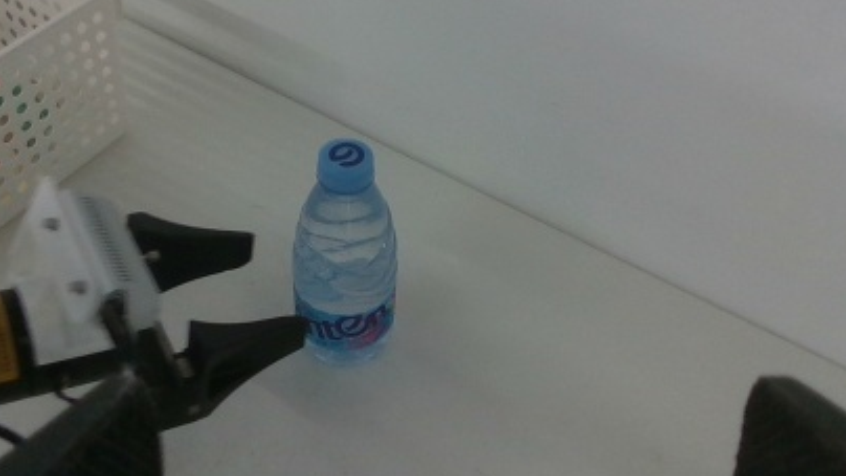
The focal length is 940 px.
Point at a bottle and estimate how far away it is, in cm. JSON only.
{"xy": [346, 256], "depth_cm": 54.5}
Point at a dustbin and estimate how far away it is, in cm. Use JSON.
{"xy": [40, 68], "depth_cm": 63.4}
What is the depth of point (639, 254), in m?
0.69
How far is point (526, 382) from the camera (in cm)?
62.5
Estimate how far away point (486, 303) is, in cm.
67.0
